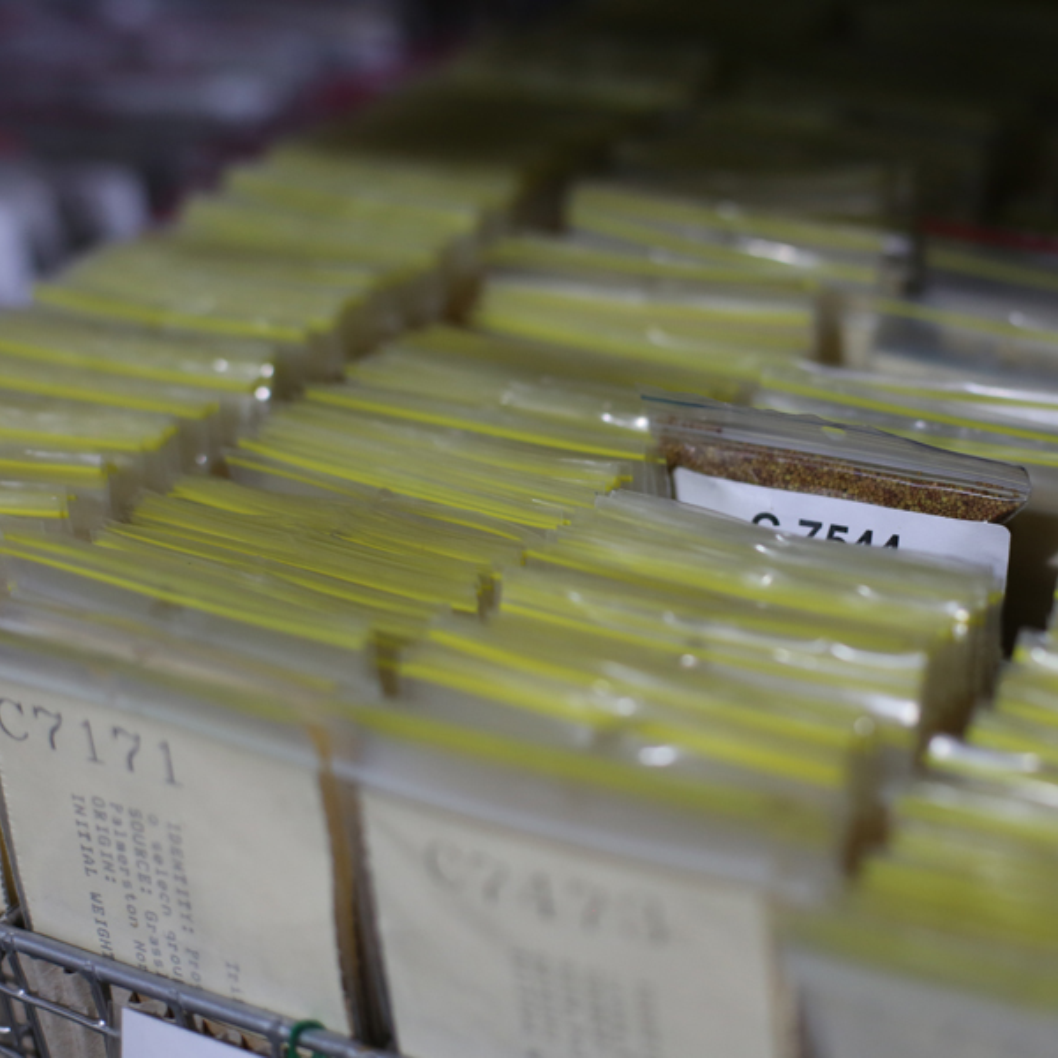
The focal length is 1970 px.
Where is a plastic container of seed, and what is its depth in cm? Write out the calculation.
Location: (834, 461)
Opposite edges: (655, 425), (1025, 499)
Size in the image = √((1025 - 655)² + (499 - 425)²) = 377 px
True size ≈ 9.5 cm
Distance = focal length · true size / size in the image = 1970 · 9.5 / 377 = 49.6 cm
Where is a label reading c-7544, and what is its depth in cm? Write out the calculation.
Location: (847, 521)
Opposite edges: (678, 489), (1005, 552)
Size in the image = √((1005 - 678)² + (552 - 489)²) = 333 px
True size ≈ 8.3 cm
Distance = focal length · true size / size in the image = 1970 · 8.3 / 333 = 49.1 cm
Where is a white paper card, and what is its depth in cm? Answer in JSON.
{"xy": [170, 849], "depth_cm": 45.2}
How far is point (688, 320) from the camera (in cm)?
59.1
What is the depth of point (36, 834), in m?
0.47
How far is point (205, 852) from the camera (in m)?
0.45
